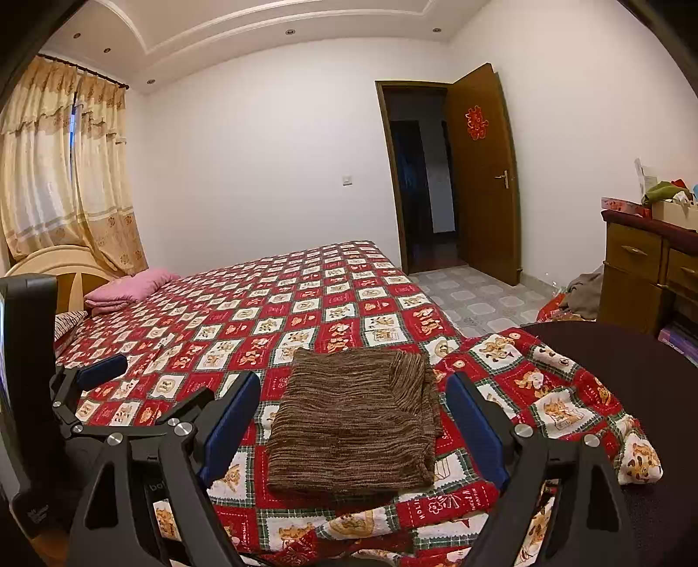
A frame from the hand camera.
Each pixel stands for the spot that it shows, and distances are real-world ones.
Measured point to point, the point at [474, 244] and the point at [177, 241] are 3.01 meters apart.
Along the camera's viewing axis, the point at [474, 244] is 2.56 meters out.
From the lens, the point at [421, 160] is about 3.67 meters away.
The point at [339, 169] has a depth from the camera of 2.23 meters.
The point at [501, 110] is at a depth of 1.48 meters.
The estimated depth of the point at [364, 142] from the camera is 2.18 meters.
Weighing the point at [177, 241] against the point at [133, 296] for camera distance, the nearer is the point at [133, 296].
